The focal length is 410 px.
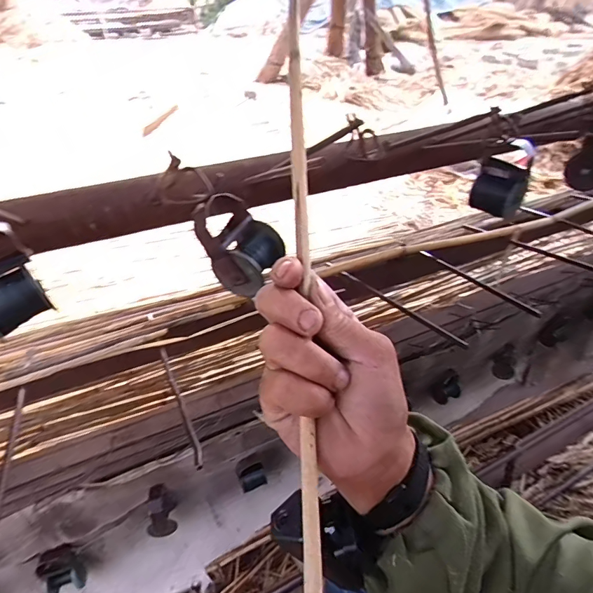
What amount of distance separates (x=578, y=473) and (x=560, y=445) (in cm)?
9.2

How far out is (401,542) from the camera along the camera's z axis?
248 mm

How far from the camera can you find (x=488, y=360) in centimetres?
93.7

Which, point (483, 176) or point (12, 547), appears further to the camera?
point (12, 547)

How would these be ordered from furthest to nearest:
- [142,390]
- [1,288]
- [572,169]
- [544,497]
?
[544,497] > [142,390] > [572,169] > [1,288]

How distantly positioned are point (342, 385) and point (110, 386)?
72.0cm

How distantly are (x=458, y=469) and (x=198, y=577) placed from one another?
64.0 cm

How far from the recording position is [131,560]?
682 mm

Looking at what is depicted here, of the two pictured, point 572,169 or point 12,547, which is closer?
point 572,169

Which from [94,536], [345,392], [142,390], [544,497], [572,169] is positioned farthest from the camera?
[544,497]

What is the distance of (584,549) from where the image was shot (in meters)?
0.279

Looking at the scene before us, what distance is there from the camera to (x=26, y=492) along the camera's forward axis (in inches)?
21.15

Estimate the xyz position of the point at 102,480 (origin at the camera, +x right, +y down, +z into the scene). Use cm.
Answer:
(-27.3, 25.9, 57.7)

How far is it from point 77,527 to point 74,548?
46 mm

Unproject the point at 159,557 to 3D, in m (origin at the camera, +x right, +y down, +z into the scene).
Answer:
(-0.232, 0.443, 0.695)

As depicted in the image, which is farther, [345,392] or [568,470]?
[568,470]

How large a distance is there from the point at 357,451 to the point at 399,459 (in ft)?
0.103

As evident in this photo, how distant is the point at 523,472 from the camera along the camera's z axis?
4.342 feet

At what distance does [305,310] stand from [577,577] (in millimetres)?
248

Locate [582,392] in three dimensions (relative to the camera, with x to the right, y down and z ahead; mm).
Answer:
(1201, 401, 1718)

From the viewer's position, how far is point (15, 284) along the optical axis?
0.913ft

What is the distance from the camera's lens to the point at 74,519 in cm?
59.3

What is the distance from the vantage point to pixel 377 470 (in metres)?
0.223
